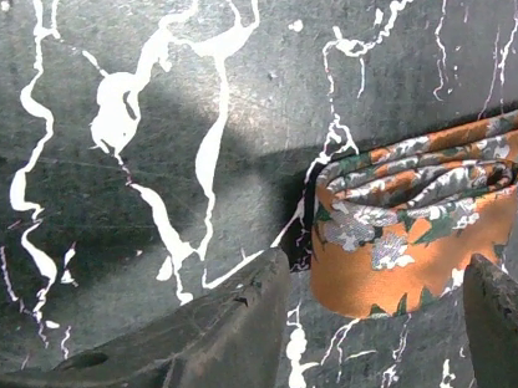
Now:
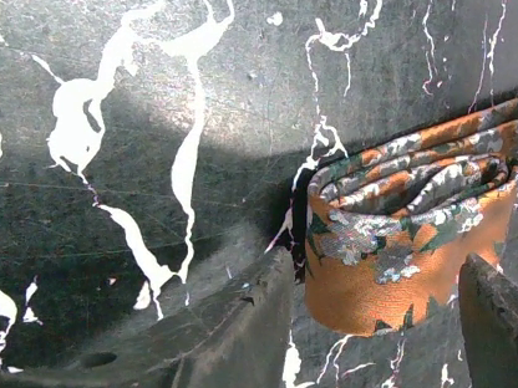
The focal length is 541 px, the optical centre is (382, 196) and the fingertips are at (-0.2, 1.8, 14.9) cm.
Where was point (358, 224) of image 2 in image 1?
[358, 213]
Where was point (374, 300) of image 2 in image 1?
[370, 285]
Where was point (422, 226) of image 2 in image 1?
[417, 220]
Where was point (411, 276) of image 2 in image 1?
[405, 266]
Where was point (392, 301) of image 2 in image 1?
[387, 288]
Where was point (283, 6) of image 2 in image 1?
[303, 14]
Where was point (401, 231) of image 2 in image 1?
[397, 223]
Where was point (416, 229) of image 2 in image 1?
[411, 222]
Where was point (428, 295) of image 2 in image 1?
[423, 285]
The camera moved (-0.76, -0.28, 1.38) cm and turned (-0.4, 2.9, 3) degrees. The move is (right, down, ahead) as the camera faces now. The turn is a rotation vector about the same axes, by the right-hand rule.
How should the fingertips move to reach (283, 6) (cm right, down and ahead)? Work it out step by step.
In image 1: (303, 14)
Lens distortion: small
Without the rotation = (303, 14) rotated by (0.4, -2.9, -3) degrees = (265, 13)
Parallax in x = 265 - 283 = -18 px
Pixels from centre = 265 - 382 = -117 px
Depth = (focal length * move right - pixels from centre * move ahead) / parallax = (541 * (-0.76) - (-117) * 1.38) / (-18) = (-411.16 - (-161.46)) / (-18) = -249.7 / (-18) = 13.9 cm
Right of the camera = (x - centre x) * depth / focal length = (283 - 382) * 13.9 / 541 = -2.5 cm
Down from the camera = (y - centre y) * depth / focal length = (6 - 196) * 13.9 / 541 = -4.9 cm
From the fingertips = (right, down, depth) - fingertips = (-2.5, -4.9, 13.9) - (-0.2, 1.8, 14.9) = (-2.3, -6.7, -1.0) cm
Would the fingertips close on that exact spot? no
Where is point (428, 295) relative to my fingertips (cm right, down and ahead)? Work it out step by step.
In image 1: (423, 285)
Lens distortion: small
Without the rotation = (423, 285) rotated by (0.4, -2.9, -3) degrees = (400, 279)
Parallax in x = 400 - 428 = -28 px
Pixels from centre = 400 - 382 = 18 px
Depth = (focal length * move right - pixels from centre * move ahead) / parallax = (541 * (-0.76) - 18 * 1.38) / (-28) = (-411.16 - 24.84) / (-28) = -436 / (-28) = 15.6 cm
Right of the camera = (x - centre x) * depth / focal length = (428 - 382) * 15.6 / 541 = 1.3 cm
Down from the camera = (y - centre y) * depth / focal length = (295 - 196) * 15.6 / 541 = 2.9 cm
From the fingertips = (right, down, depth) - fingertips = (1.3, 2.9, 15.6) - (-0.2, 1.8, 14.9) = (1.5, 1.1, 0.7) cm
Would the fingertips close on that exact spot? maybe
